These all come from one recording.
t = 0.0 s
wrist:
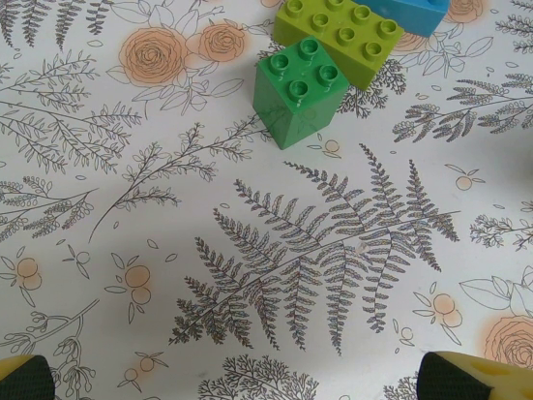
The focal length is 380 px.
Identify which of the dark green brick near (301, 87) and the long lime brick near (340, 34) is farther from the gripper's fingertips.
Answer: long lime brick
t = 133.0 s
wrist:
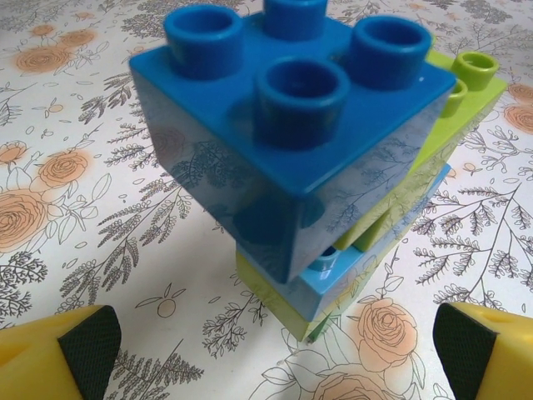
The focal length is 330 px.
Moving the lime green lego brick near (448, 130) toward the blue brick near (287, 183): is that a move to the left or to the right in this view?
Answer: left
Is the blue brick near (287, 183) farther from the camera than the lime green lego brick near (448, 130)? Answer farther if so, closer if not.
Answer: closer
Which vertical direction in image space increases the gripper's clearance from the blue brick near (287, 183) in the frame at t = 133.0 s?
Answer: down
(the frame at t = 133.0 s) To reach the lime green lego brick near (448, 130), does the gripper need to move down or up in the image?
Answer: up
